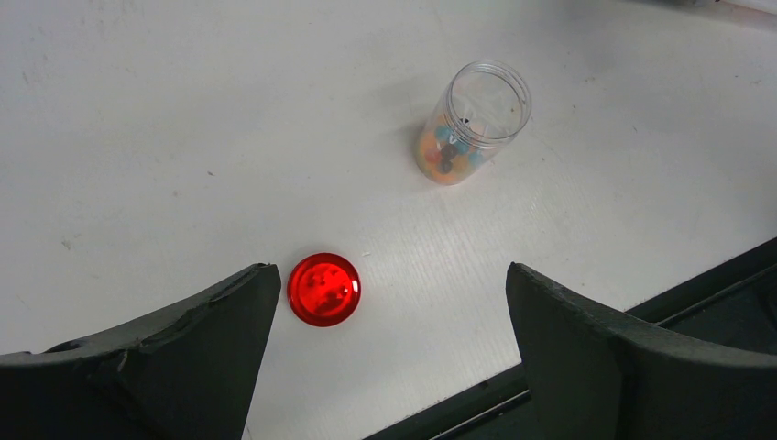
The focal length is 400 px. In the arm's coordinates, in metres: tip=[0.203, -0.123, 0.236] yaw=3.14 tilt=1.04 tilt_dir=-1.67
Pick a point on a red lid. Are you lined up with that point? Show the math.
Red lid: pixel (324, 286)
Going straight down, the gripper lands at: (354, 280)
Error right in the picture ≈ -0.026 m
Error up in the picture ≈ -0.006 m
Picture right, in the arm's axes = (cos(yaw), sin(yaw)) = (cos(3.14), sin(3.14)) = (-1.000, 0.002)
Picture up, in the arm's axes = (-sin(yaw), cos(yaw)) = (-0.002, -1.000)
Move = error right × picture right + error up × picture up = -0.026 × (-1.000, 0.002) + (-0.006) × (-0.002, -1.000) = (0.026, 0.006) m
Goal = tip + move = (0.203, -0.123) + (0.026, 0.006) = (0.229, -0.117) m
Distance to move = √(0.026² + 0.006²) = 0.027 m
Lined up (within 0.02 m)? 0.027 ≥ 0.02, so no
